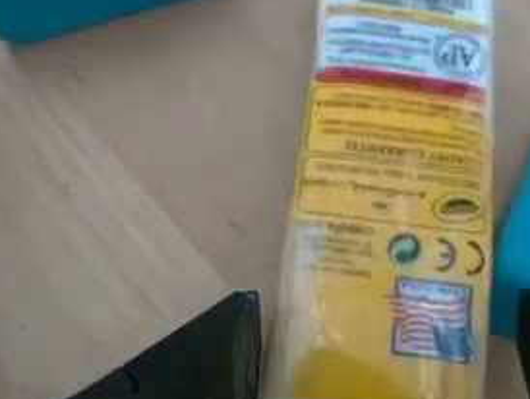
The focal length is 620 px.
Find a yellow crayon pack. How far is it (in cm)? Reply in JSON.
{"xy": [374, 384], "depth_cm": 9.9}
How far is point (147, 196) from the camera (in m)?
0.122
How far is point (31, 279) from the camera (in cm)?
11.5
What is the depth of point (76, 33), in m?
0.133
